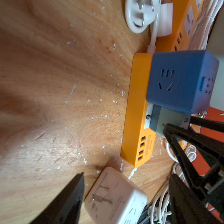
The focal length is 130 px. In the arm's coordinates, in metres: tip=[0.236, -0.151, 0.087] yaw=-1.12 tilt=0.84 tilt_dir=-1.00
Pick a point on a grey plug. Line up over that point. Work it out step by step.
Grey plug: pixel (166, 120)
Spot straight below the gripper: (76, 139)
Gap right in the image ≈ 0.100 m
Gap up in the image ≈ 0.005 m
Image right, in the arm's axes = (cos(yaw), sin(yaw)) = (cos(-1.12), sin(-1.12)) = (0.436, -0.900)
Image up, in the arm's axes = (-sin(yaw), cos(yaw)) = (0.900, 0.436)
Move = gap right × image right + gap up × image up = 0.100 × (0.436, -0.900) + 0.005 × (0.900, 0.436) = (0.048, -0.088) m
New position = tip + move = (0.236, -0.151) + (0.048, -0.088) = (0.284, -0.239) m
Length of the move = √(0.048² + (-0.088)²) = 0.100 m
Already lined up (within 0.02 m)? 0.100 ≥ 0.02, so no
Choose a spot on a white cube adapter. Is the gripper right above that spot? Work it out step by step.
White cube adapter: pixel (114, 196)
Spot straight below the gripper: (76, 139)
Gap right in the image ≈ 0.019 m
Gap up in the image ≈ -0.069 m
Image right, in the arm's axes = (cos(yaw), sin(yaw)) = (cos(-1.12), sin(-1.12)) = (0.436, -0.900)
Image up, in the arm's axes = (-sin(yaw), cos(yaw)) = (0.900, 0.436)
Move = gap right × image right + gap up × image up = 0.019 × (0.436, -0.900) + (-0.069) × (0.900, 0.436) = (-0.054, -0.047) m
New position = tip + move = (0.236, -0.151) + (-0.054, -0.047) = (0.182, -0.198) m
Length of the move = √((-0.054)² + (-0.047)²) = 0.072 m
Lined up (within 0.02 m)? 0.072 ≥ 0.02, so no
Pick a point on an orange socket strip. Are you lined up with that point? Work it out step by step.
Orange socket strip: pixel (135, 116)
Spot straight below the gripper: (76, 139)
Gap right in the image ≈ 0.081 m
Gap up in the image ≈ 0.005 m
Image right, in the arm's axes = (cos(yaw), sin(yaw)) = (cos(-1.12), sin(-1.12)) = (0.436, -0.900)
Image up, in the arm's axes = (-sin(yaw), cos(yaw)) = (0.900, 0.436)
Move = gap right × image right + gap up × image up = 0.081 × (0.436, -0.900) + 0.005 × (0.900, 0.436) = (0.040, -0.071) m
New position = tip + move = (0.236, -0.151) + (0.040, -0.071) = (0.276, -0.222) m
Length of the move = √(0.040² + (-0.071)²) = 0.081 m
Lined up (within 0.02 m)? 0.081 ≥ 0.02, so no
